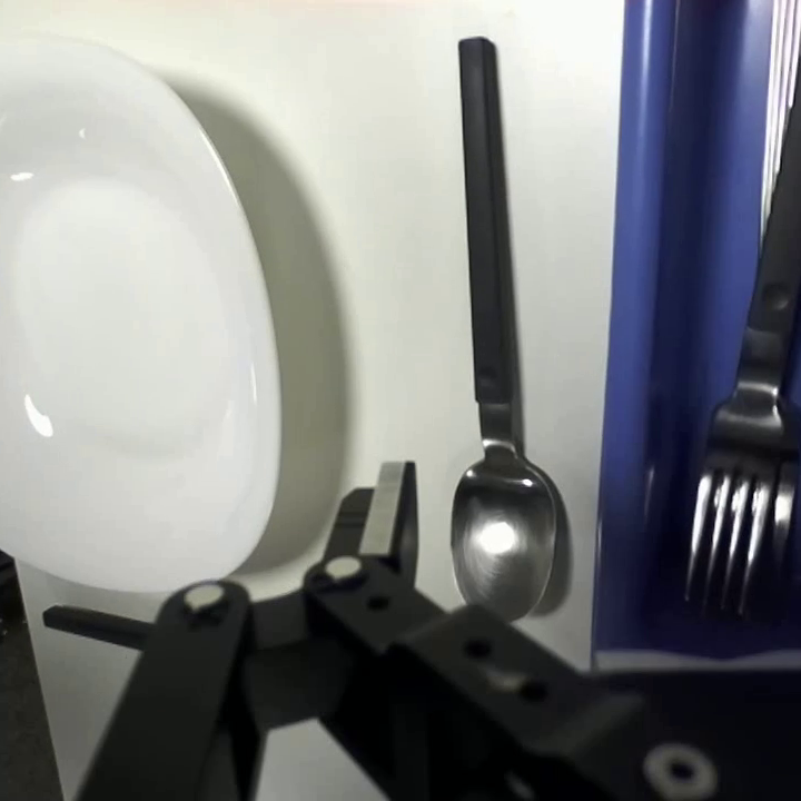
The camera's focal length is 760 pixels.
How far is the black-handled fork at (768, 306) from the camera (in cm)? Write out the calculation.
Physical size ≈ 15.7 cm
Endpoints: (732, 615), (799, 55)
Size in pixels = √((799 - 732)² + (615 - 55)²) = 564 px
Distance = focal length × physical size / size in pixels = 760 × 15.7 / 564 = 21.2 cm
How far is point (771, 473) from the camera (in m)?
0.219
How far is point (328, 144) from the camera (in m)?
0.262
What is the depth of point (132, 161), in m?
0.287
